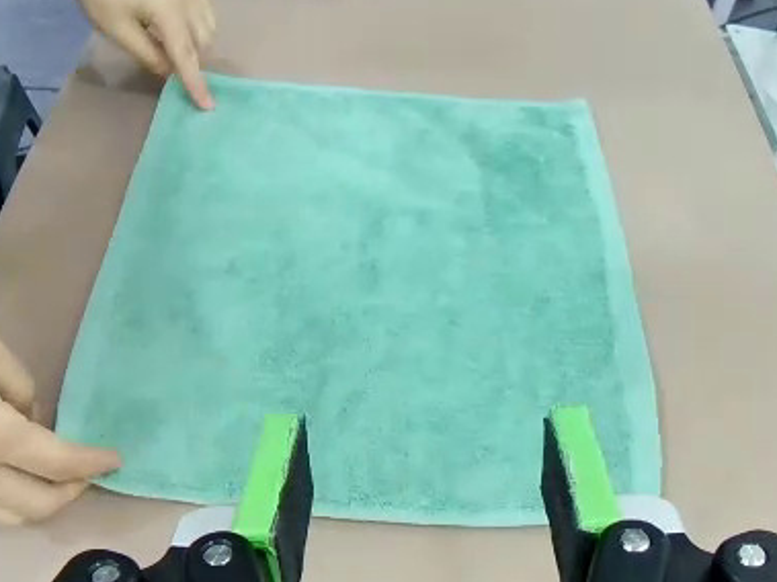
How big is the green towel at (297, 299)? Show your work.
Actual size ≈ 35.0 cm
Endpoints: (95, 286), (637, 321)
Size in pixels = √((637 − 95)² + (321 − 286)²) = 543 px
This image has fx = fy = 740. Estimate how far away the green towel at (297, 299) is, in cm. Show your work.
Depth = focal length × actual size ÷ size in pixels = 740 × 35.0 ÷ 543 = 47.7 cm
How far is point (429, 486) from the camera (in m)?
0.39
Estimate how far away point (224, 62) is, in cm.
59.4
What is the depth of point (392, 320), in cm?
45.2
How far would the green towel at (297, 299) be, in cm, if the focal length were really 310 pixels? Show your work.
Depth = focal length × actual size ÷ size in pixels = 310 × 35.0 ÷ 543 = 20.0 cm
